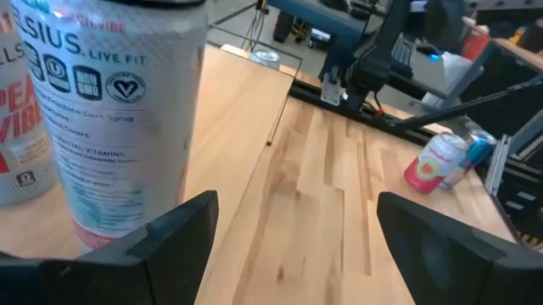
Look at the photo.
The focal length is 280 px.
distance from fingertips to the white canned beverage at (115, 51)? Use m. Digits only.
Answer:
0.080
